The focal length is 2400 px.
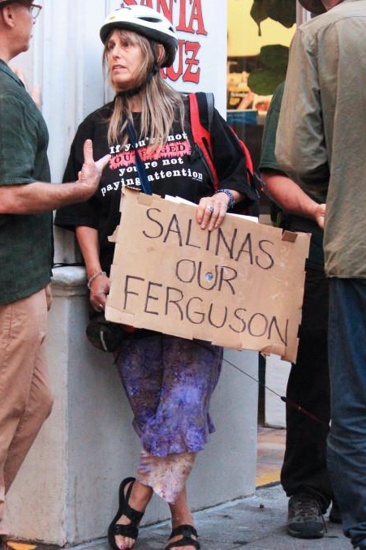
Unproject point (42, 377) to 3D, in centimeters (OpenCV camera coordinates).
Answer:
(-51, 37, 870)

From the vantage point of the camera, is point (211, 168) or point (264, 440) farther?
point (264, 440)

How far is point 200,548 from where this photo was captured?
30.3ft

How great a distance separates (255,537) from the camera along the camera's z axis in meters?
9.78

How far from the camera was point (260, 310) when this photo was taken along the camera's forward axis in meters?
9.08

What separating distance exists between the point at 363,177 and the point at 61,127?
6.65ft

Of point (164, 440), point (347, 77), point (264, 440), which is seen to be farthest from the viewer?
point (264, 440)

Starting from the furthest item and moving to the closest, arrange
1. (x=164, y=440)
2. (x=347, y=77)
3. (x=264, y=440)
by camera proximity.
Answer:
1. (x=264, y=440)
2. (x=164, y=440)
3. (x=347, y=77)

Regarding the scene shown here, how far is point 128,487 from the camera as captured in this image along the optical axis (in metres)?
9.55

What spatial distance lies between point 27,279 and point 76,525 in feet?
4.48

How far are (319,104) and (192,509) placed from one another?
10.3 feet

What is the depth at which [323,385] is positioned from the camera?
10106 millimetres

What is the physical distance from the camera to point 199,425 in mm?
9160

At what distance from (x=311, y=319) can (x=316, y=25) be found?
232cm

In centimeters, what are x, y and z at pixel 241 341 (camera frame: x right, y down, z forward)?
(22, 25, 901)

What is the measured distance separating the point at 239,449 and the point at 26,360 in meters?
2.83

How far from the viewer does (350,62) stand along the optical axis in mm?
7651

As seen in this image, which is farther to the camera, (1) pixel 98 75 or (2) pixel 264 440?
(2) pixel 264 440

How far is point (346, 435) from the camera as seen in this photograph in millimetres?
7830

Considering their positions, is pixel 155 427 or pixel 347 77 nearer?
pixel 347 77

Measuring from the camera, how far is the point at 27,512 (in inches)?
368

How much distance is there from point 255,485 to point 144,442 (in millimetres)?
2241

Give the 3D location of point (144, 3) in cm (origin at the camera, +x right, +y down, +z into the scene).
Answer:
(-16, -112, 991)
